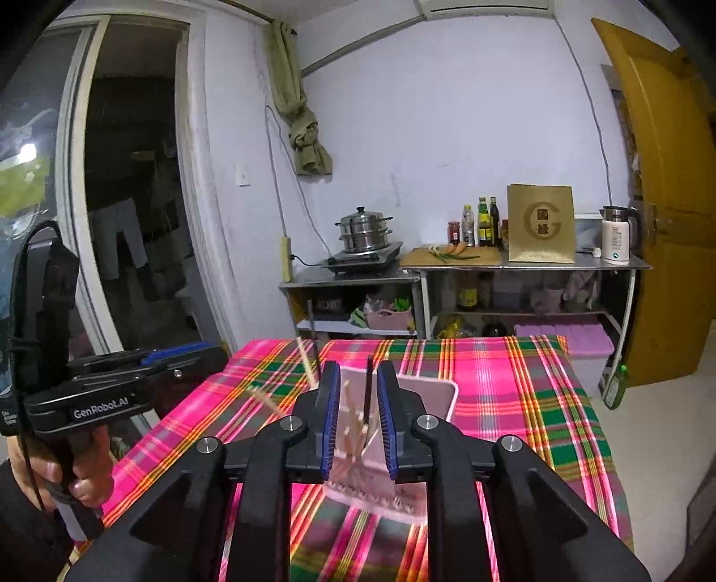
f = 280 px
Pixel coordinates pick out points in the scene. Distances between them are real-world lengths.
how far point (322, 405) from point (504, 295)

1.4m.

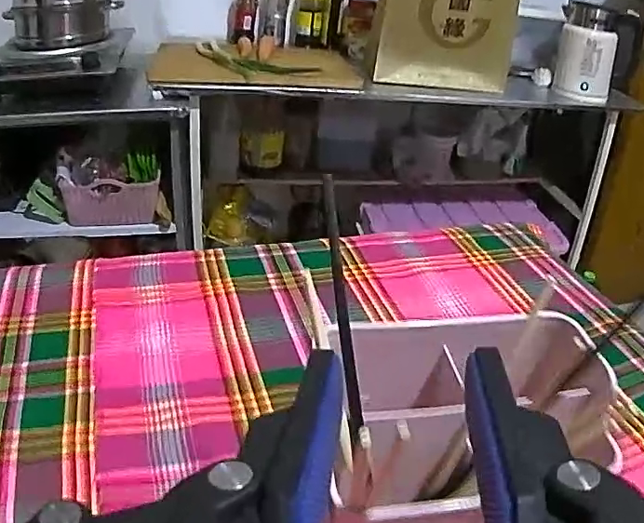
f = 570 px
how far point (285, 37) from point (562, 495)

1.5m.

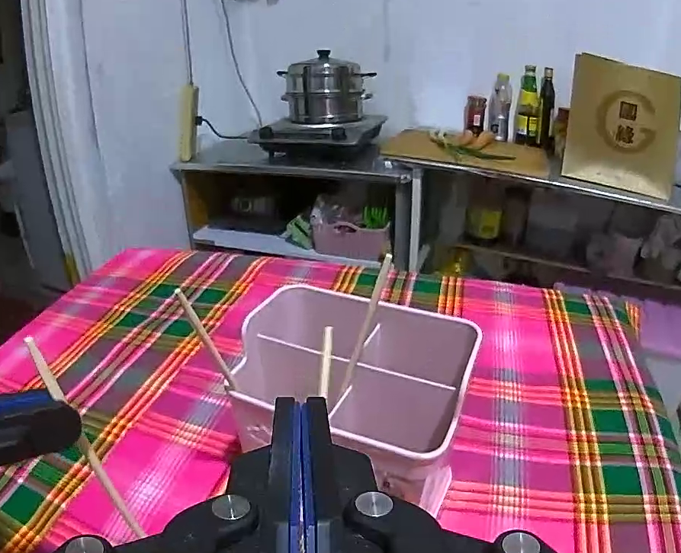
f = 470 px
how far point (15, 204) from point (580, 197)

2.5m.

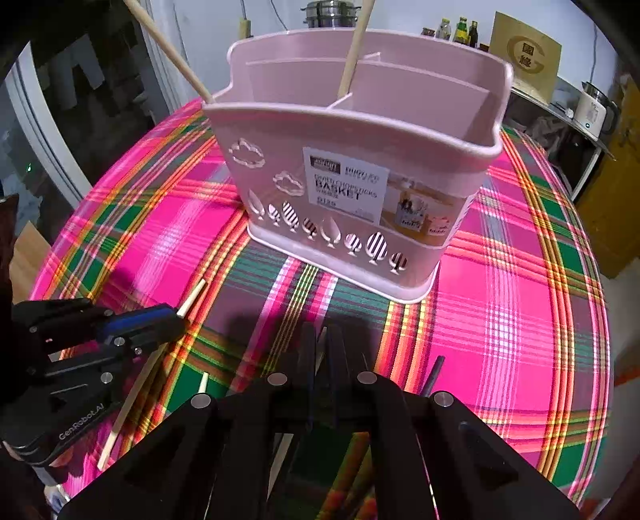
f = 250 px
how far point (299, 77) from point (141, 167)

0.3m.

